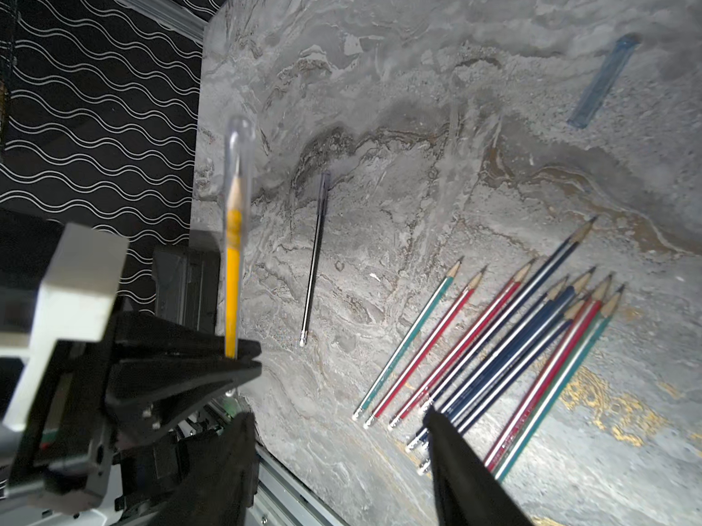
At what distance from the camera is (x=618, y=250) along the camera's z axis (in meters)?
0.188

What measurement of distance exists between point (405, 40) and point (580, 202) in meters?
0.216

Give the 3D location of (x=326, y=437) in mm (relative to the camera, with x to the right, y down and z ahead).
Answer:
(-28, 182, 347)

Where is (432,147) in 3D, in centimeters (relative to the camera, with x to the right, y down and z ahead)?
(7.2, -9.6, 27.5)

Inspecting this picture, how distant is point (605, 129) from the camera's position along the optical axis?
0.637 feet

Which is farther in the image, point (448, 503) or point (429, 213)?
point (429, 213)

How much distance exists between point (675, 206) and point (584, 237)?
0.042 metres

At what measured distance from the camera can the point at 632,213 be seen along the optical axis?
185mm

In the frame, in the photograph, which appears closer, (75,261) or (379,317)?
(75,261)

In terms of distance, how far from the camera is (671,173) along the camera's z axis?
0.572ft

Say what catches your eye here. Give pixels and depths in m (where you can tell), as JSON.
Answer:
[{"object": "bare-tipped pencils", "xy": [512, 344], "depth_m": 0.223}, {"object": "loose blue cover", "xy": [606, 78], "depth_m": 0.195}, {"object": "clear cover", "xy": [238, 149]}]

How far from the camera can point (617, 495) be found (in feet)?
0.607

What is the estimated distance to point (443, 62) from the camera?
271 millimetres

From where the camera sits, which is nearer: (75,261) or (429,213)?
(75,261)

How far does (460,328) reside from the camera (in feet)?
0.820

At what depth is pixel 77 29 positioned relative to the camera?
1.838 feet

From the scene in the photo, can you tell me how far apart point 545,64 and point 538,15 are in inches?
1.42

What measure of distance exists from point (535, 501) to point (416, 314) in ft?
0.462
